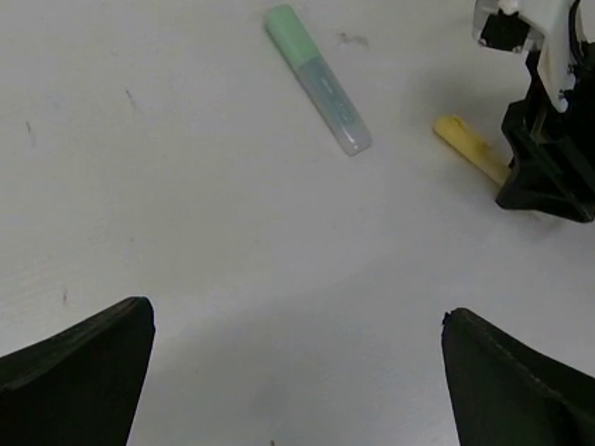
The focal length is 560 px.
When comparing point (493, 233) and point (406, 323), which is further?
point (493, 233)

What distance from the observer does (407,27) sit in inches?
17.86

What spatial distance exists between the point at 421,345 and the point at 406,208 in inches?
3.90

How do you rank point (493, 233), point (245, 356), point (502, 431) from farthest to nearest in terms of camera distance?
point (493, 233)
point (245, 356)
point (502, 431)

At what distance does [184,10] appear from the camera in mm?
397

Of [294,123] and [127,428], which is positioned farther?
[294,123]

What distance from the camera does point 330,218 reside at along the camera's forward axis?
38.4 centimetres

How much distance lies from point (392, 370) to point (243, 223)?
139mm

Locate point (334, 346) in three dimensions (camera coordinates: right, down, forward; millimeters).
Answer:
(24, 81, 358)

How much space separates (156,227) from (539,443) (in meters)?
0.295

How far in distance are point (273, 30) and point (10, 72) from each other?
0.173 m

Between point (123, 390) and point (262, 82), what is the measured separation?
0.303 metres

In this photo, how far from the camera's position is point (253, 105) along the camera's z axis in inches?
15.42

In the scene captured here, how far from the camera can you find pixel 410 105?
432 millimetres

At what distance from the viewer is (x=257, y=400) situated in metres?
0.334

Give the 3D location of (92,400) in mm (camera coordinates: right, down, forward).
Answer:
(-41, 36, 111)

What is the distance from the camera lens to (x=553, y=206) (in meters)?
0.390

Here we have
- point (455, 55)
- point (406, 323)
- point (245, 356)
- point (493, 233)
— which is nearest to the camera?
point (245, 356)

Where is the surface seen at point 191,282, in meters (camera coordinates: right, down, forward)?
(-0.065, 0.037, 0.343)

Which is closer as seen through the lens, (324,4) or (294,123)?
(294,123)

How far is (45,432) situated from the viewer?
9.3 centimetres

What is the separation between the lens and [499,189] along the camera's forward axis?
17.02 inches

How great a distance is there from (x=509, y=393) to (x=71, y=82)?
34.0 cm
